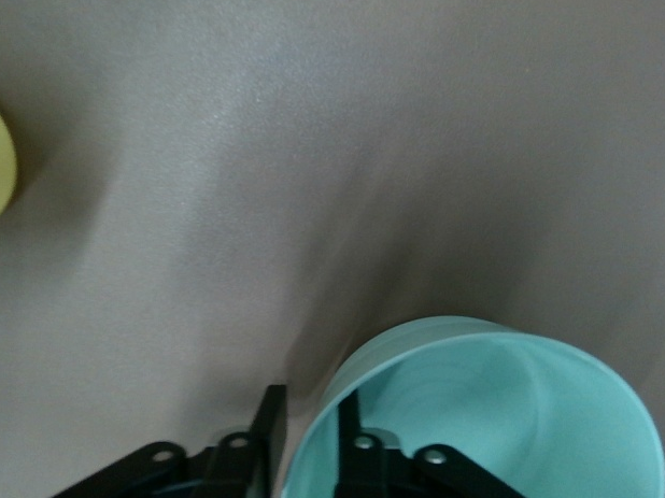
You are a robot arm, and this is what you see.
[request] I want to know how far the bowl @ [507, 421] is from the camera. Report lengths in centimetres. Roughly is fine.
[reply] 17 centimetres
[request] Pixel [367, 397] or pixel [382, 53]: which one is farther away from the camera?
[reply] Pixel [367, 397]
[request] Given pixel [497, 456] and pixel [45, 225], return the one closer to the camera.
[reply] Pixel [45, 225]
[request] Tell me how far it is between pixel [382, 53] and the bowl @ [507, 421]. Report lengths in centimetres. Roughly is fine.
[reply] 15 centimetres
